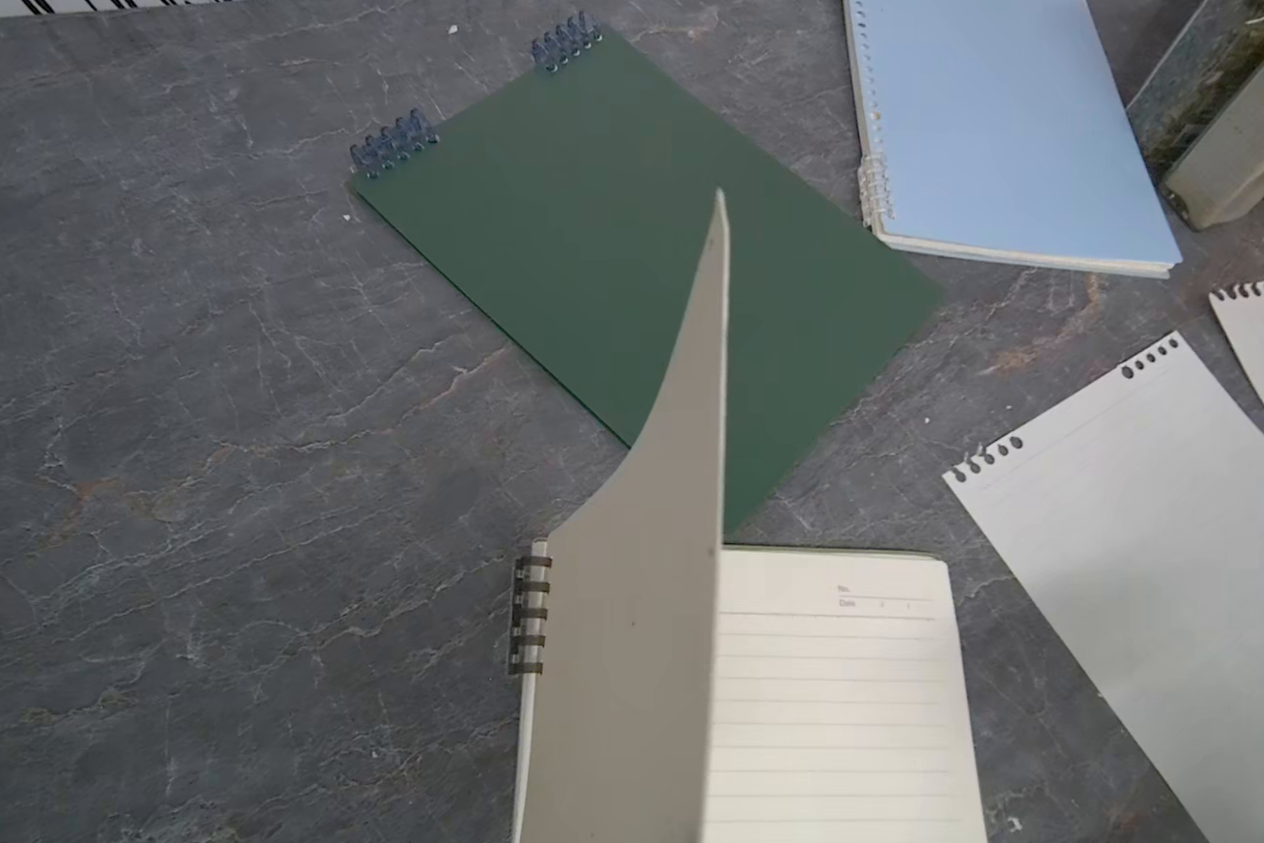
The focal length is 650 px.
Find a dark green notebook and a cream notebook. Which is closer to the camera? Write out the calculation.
Dark green notebook: at (558, 198), depth: about 35.1 cm
Cream notebook: at (744, 685), depth: about 26.7 cm
Depths: 26.7 < 35.1
Answer: cream notebook
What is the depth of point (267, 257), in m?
0.316
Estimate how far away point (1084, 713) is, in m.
0.280
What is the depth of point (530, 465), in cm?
29.2
